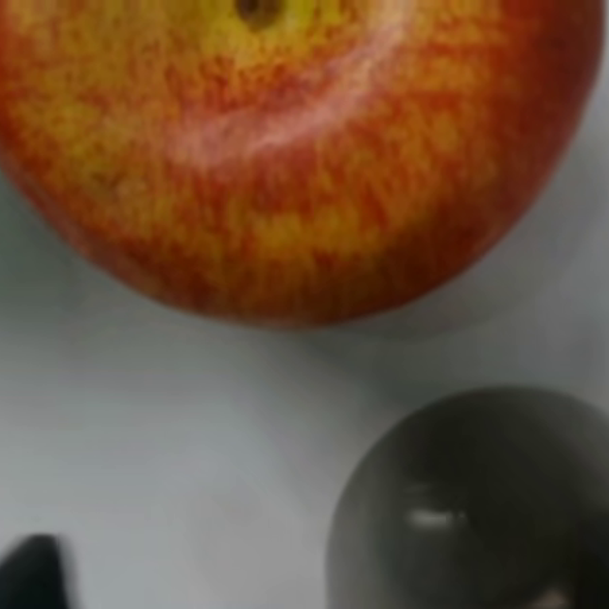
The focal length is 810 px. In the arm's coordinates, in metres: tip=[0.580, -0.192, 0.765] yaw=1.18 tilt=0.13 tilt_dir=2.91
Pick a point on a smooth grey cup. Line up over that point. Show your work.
Smooth grey cup: at (520, 527)
Going straight down, the gripper lands at: (340, 426)
Error right in the picture: about 0.037 m
Error up in the picture: about -0.021 m
Picture right, in the arm's axes = (cos(yaw), sin(yaw)) = (cos(1.18), sin(1.18)) = (0.381, 0.925)
Picture up, in the arm's axes = (-sin(yaw), cos(yaw)) = (-0.925, 0.381)
Move = error right * picture right + error up * picture up = 0.037 * (0.381, 0.925) + (-0.021) * (-0.925, 0.381) = (0.034, 0.026) m
New position = tip + move = (0.580, -0.192) + (0.034, 0.026) = (0.614, -0.166) m
Length of the move = sqrt(0.034^2 + 0.026^2) = 0.043 m
Lined up already (within 0.02 m)? 0.043 >= 0.02, so no
